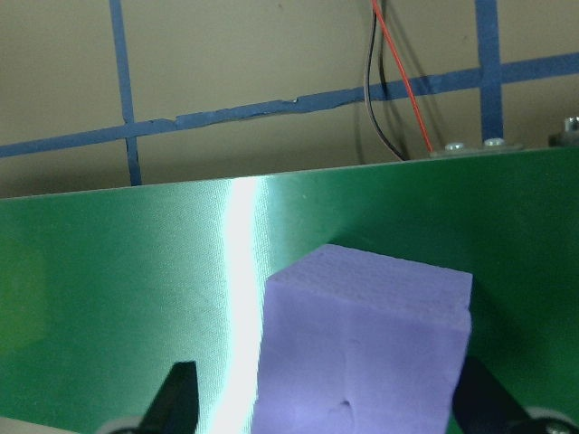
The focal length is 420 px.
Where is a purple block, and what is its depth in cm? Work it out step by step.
Position in the image: (362, 353)
Endpoints: (263, 336), (465, 356)
Apparent size = sqrt((465 - 263)**2 + (356 - 336)**2) = 203 px
Real size ~ 6.1 cm
Depth = focal length * real size / apparent size = 420 * 6.1 / 203 = 12.6 cm
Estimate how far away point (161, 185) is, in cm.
21.5
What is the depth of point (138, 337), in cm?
23.3
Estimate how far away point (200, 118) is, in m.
0.281
